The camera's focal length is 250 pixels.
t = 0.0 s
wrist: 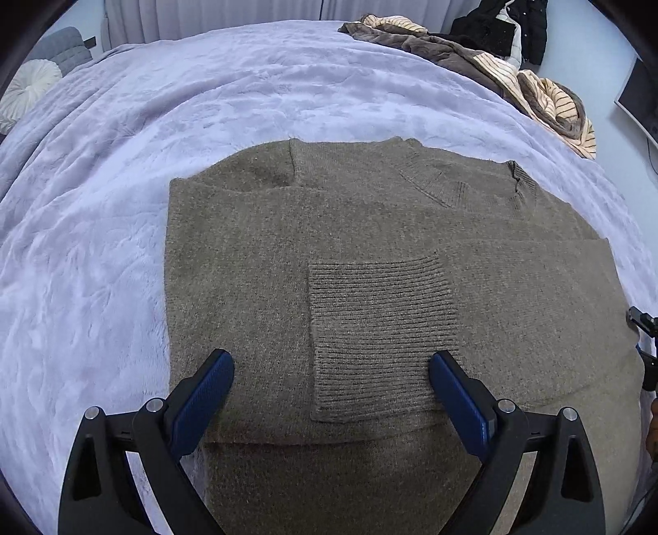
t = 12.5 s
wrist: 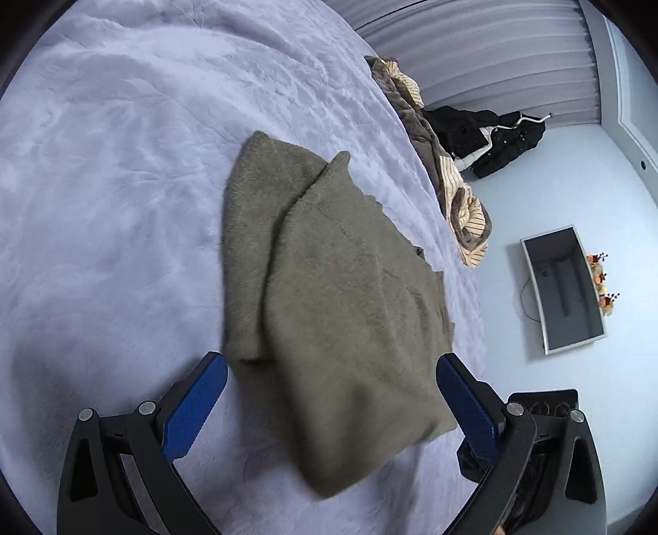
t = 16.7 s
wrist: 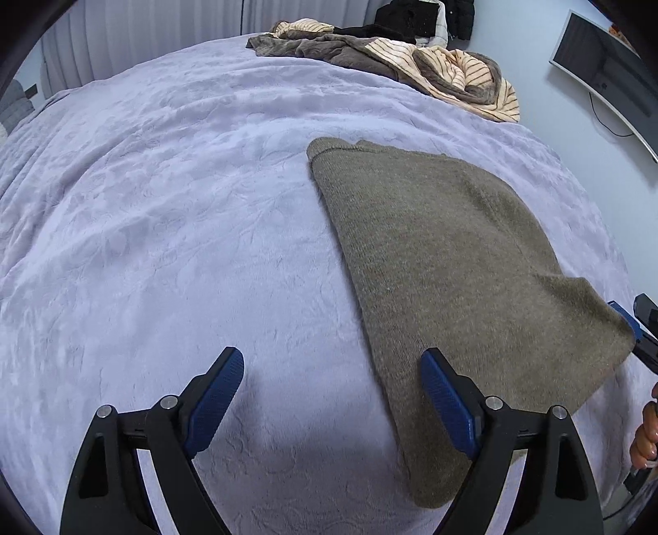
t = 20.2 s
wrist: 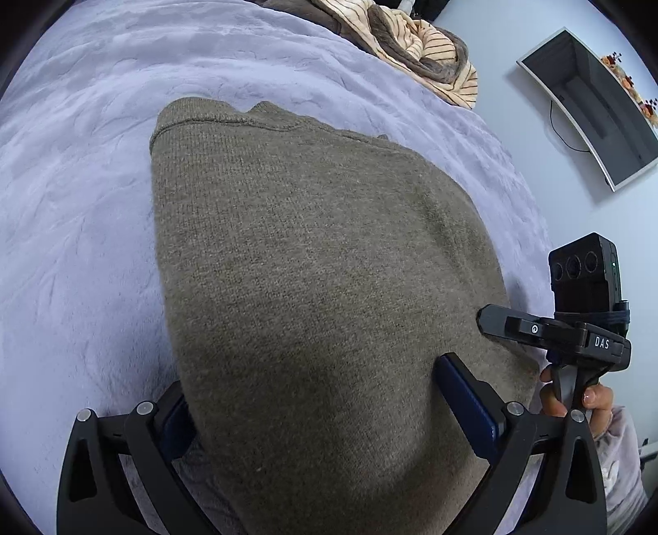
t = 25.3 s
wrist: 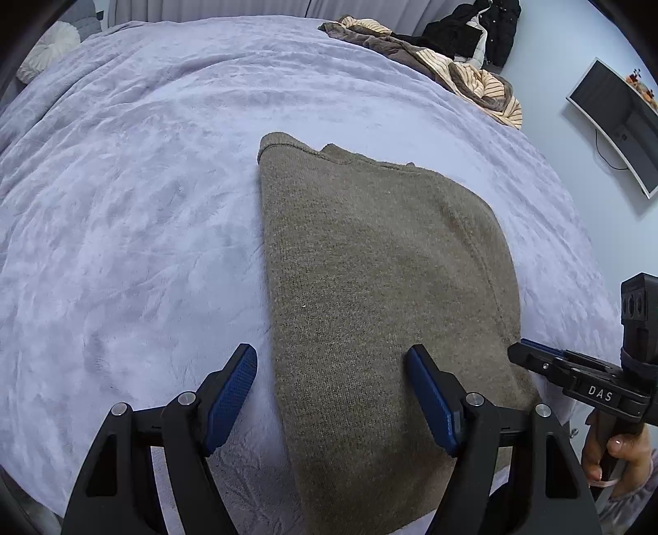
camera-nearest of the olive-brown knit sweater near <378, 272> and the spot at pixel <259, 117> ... the olive-brown knit sweater near <378, 272>
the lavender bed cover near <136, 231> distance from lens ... 15.7 cm
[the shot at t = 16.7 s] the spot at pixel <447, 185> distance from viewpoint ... 20.4 cm
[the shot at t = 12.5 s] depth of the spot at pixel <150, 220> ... 10.2 cm
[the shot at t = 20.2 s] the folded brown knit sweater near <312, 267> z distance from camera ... 8.3 cm
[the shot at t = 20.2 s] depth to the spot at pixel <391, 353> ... 8.9 cm
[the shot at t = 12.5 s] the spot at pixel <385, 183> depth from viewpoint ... 35.1 cm
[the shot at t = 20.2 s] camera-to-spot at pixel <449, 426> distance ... 9.5 cm
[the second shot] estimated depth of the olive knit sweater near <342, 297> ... 20.5 cm
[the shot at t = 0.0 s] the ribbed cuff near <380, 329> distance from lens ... 11.7 cm
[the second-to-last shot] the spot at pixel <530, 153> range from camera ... 70.9 cm
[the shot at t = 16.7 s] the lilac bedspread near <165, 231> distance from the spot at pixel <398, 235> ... 19.0 cm
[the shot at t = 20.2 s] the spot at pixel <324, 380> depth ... 7.3 cm
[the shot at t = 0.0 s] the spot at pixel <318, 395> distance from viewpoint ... 10.0 cm
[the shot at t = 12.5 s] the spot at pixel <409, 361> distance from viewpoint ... 25.8 cm
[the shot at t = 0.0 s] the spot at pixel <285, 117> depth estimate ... 19.6 cm
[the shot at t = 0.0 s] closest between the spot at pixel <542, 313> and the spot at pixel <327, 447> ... the spot at pixel <327, 447>
